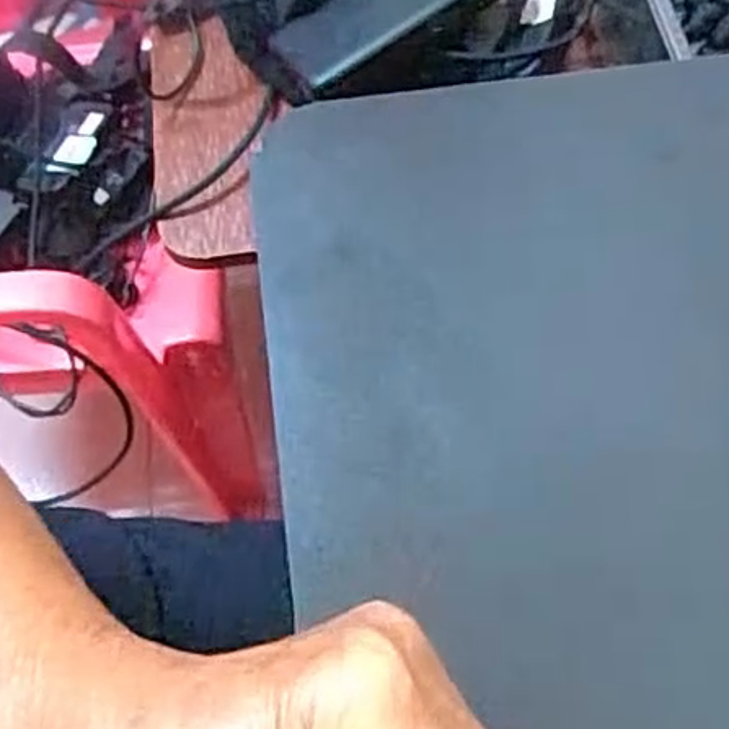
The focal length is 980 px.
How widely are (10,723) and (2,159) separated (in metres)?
0.668

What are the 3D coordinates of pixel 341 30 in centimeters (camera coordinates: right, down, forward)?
(-1.4, -20.7, 58.0)

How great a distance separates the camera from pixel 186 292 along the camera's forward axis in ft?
2.694

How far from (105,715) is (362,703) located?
0.177 ft

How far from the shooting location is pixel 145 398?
29.29 inches

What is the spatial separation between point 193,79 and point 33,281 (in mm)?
167

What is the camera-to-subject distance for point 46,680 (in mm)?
213

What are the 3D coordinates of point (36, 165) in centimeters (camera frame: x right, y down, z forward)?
(-26.8, -16.5, 79.0)

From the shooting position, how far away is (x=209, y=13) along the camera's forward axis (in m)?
0.637

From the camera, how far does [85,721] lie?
0.204 meters

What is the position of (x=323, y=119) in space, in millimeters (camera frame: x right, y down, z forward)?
(-15, -89, 344)

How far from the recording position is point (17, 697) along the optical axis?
214mm

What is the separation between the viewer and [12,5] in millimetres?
1344

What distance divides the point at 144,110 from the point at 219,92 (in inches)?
11.35

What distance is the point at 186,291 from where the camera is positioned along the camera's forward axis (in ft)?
2.694

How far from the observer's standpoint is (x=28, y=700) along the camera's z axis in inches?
8.36

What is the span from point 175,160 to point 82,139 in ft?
0.821
